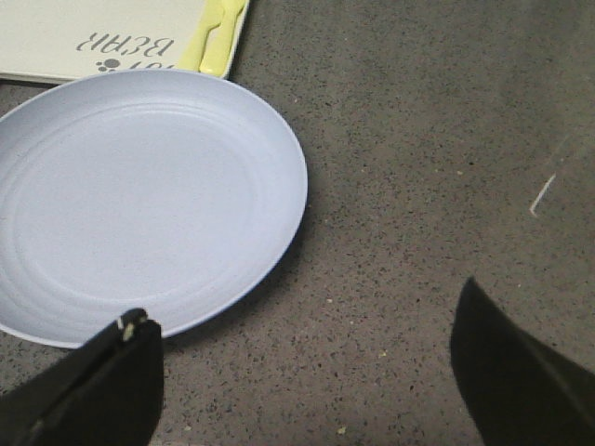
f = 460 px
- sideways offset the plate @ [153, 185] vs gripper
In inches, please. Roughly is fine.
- 4 inches to the left, approximately.
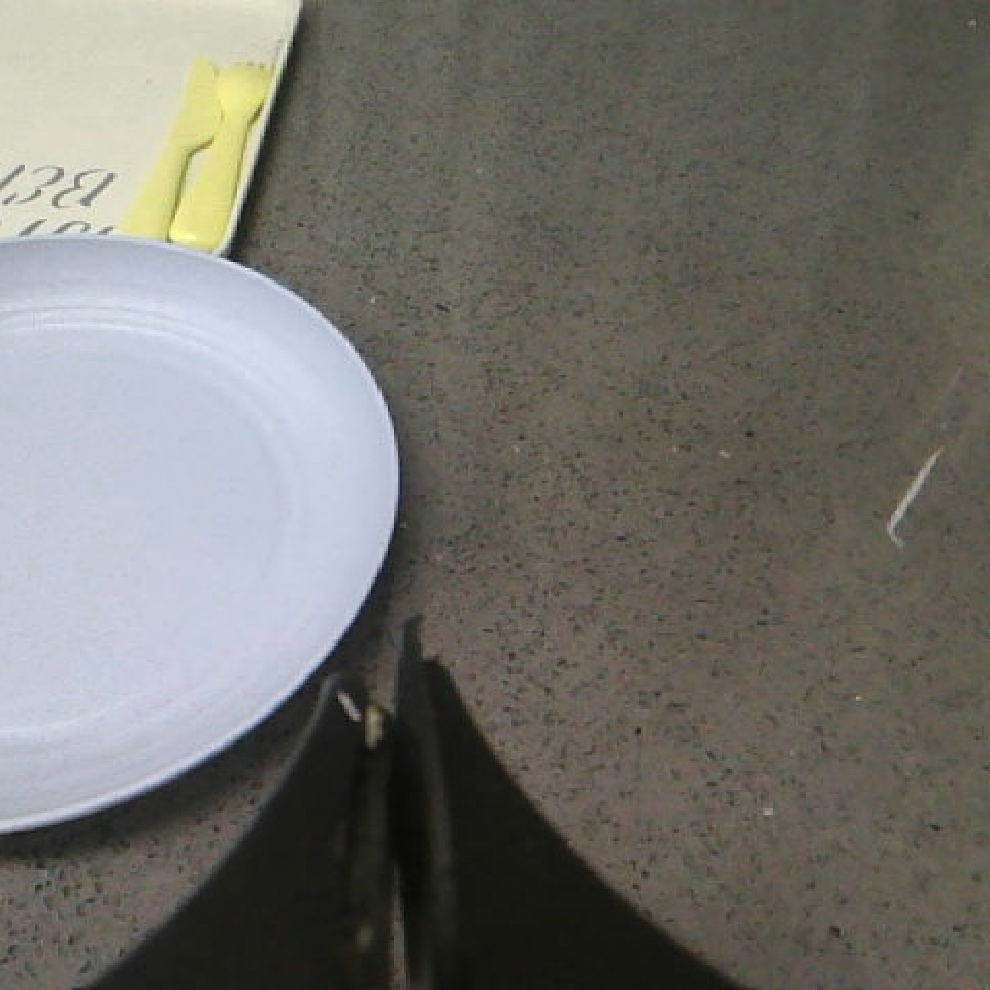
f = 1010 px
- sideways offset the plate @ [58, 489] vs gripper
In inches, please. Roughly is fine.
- 4 inches to the left, approximately.
